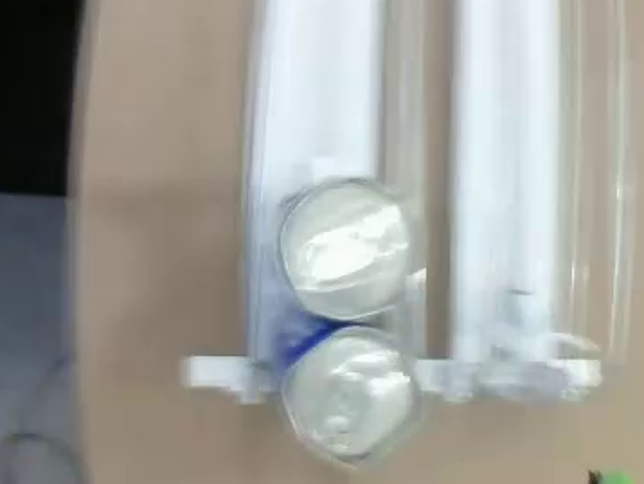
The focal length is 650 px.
how far between pixel (261, 231) and pixel (391, 153)
(Unit: centimeters) Tell me briefly. Just about 8.6 cm.
Estimate how far from the lens pixel (261, 231) is. (Unit: centimeters) Tell me briefly. Its depth is about 35.8 cm.
Depth to pixel (599, 18), please. (Unit: centimeters) Tell me briefly. Depth: 39.2 cm.
What's the camera depth reading for pixel (547, 128), in centimeters? Tell me briefly. Looks like 38.0 cm.
What's the depth of pixel (391, 153) in this frame, in centimeters? Tell me briefly. I'd say 37.2 cm.
